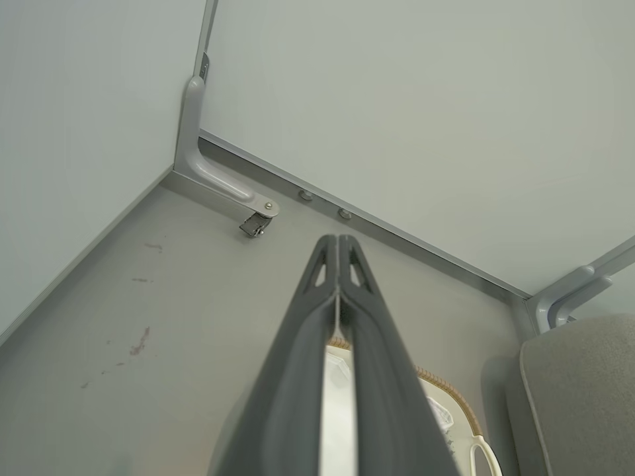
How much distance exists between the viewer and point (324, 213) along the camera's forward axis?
81.2cm

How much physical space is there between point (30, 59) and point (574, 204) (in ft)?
2.78

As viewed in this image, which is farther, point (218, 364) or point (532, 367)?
point (532, 367)

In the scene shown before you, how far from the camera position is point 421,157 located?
2.066 feet

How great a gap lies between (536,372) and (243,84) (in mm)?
755

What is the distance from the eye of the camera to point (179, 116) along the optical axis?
0.51 metres

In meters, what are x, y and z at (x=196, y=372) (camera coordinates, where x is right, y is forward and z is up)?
(-0.173, 0.477, -0.194)

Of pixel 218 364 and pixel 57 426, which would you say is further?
pixel 218 364

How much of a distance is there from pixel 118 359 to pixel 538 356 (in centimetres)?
69.2

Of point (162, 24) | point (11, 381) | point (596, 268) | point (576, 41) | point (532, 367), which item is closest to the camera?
point (162, 24)

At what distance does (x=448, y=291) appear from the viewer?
83.0 cm

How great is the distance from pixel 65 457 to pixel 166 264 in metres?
0.28

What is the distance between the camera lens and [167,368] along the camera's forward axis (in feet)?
1.53

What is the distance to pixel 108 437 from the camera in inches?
15.44

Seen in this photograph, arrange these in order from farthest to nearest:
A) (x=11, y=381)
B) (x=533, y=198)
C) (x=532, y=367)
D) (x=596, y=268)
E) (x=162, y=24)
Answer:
(x=596, y=268) > (x=533, y=198) > (x=532, y=367) > (x=11, y=381) > (x=162, y=24)

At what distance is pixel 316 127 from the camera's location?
2.068 ft

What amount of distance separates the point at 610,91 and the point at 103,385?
87.2 centimetres

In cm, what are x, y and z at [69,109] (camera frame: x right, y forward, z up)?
(-21.8, 28.1, 11.4)

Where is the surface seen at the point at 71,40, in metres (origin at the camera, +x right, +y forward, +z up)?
(-0.192, 0.244, 0.155)

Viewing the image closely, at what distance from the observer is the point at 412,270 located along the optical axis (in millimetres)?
818

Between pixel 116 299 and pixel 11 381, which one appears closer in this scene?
pixel 11 381

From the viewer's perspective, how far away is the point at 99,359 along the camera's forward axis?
1.436 feet

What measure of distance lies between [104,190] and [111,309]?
18.4 centimetres
